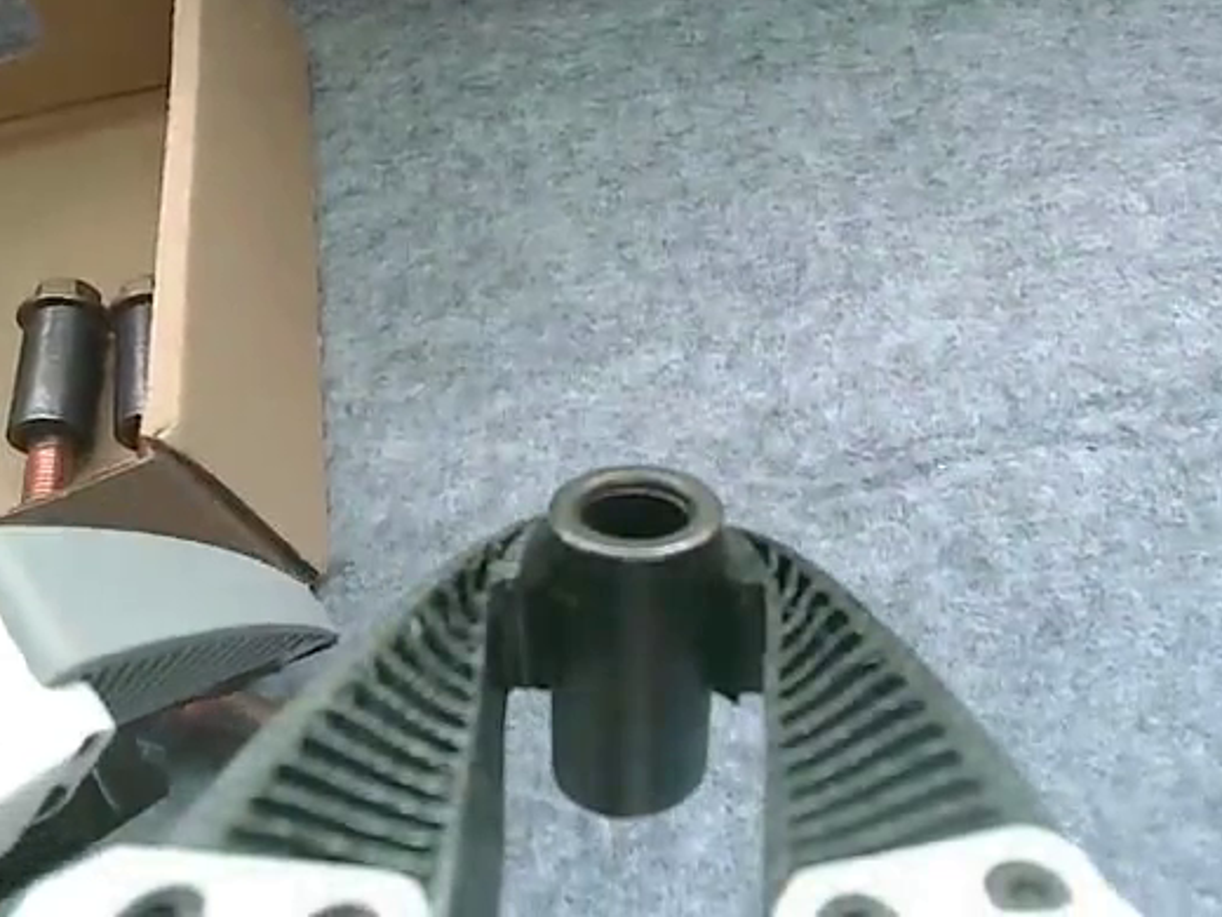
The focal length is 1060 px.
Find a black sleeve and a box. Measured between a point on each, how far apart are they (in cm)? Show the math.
Black sleeve: at (628, 657), depth ≈ 11.0 cm
Box: at (212, 212), depth ≈ 22.1 cm
Offset in the image plane ≈ 11.2 cm
Depth offset = 22.1 − 11.0 = 11.1 cm
Straight-line distance = √(offset in the image plane² + depth offset²) = √(11.2² + 11.1²) = 15.8 cm
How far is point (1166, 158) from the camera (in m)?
0.28
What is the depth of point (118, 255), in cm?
29.3
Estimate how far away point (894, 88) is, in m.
0.30
